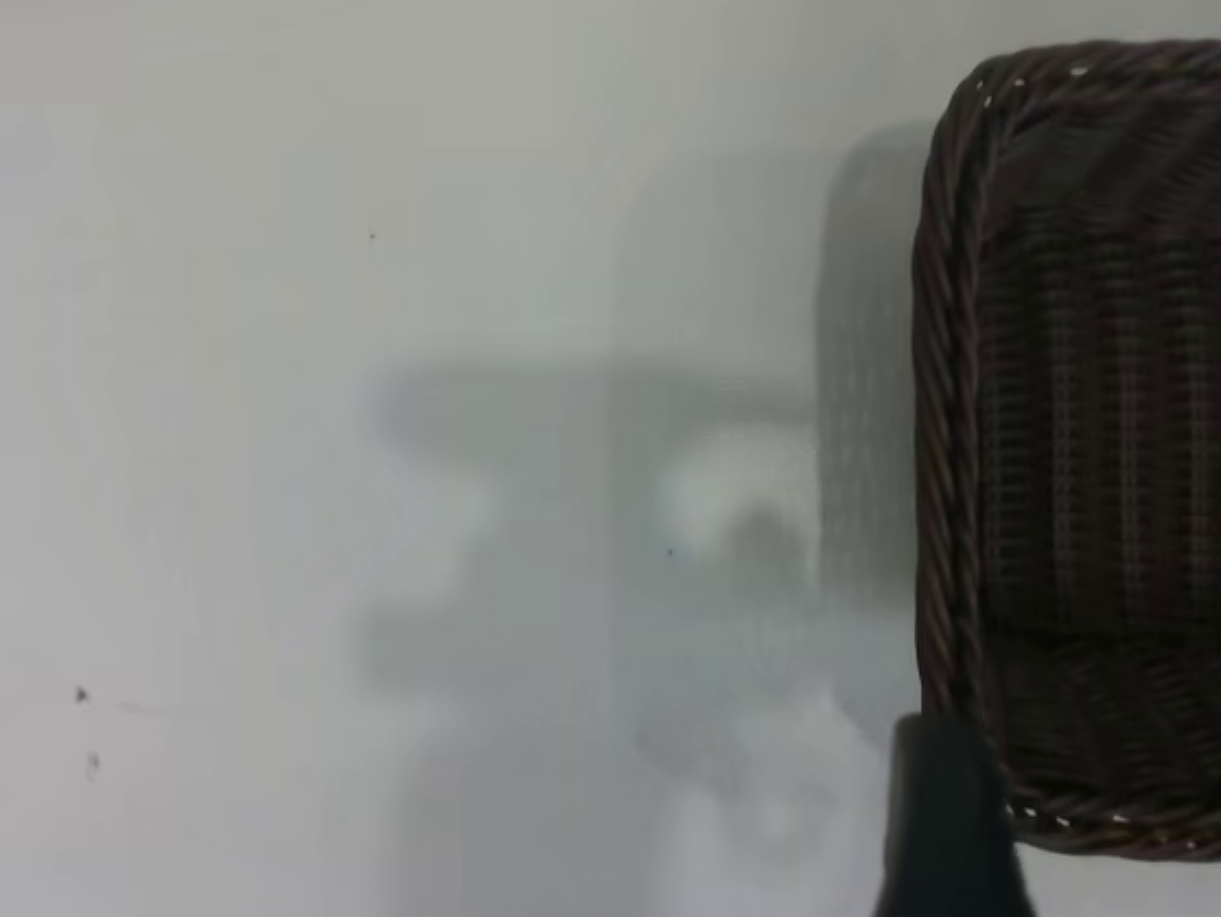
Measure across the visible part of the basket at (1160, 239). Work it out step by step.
Physical size ≈ 19.9 cm
Edge pixels: (1156, 44), (1156, 856)
Size in the image = 856 - 44 = 812 px
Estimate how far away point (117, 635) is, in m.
0.41
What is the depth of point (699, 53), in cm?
42.4
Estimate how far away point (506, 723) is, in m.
0.42
